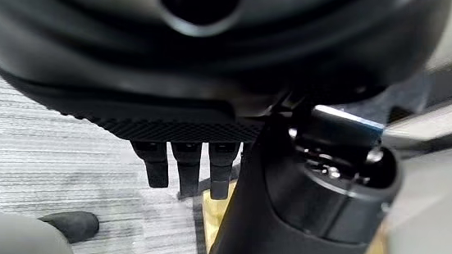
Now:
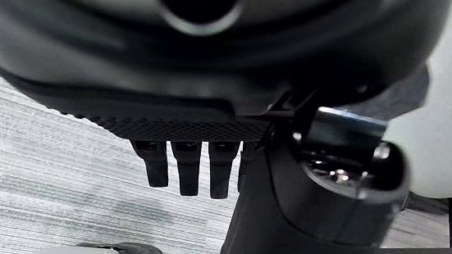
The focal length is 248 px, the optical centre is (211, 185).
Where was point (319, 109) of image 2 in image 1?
on the gripper
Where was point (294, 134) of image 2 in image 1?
on the gripper
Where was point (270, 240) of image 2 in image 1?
on the gripper
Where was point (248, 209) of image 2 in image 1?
on the gripper
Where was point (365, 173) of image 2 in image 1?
on the gripper
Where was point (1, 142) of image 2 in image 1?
out of view
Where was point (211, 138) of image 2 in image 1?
on the gripper
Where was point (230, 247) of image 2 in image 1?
on the gripper
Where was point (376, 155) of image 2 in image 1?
on the gripper
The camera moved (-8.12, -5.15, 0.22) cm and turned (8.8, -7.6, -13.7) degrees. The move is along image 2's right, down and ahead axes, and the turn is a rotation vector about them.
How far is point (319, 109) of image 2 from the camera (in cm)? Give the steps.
In image 1: it moves with the camera, so can't triangulate
Estimated depth ≈ 5.1 cm
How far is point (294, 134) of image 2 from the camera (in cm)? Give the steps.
In image 1: it moves with the camera, so can't triangulate
Estimated depth ≈ 5.5 cm
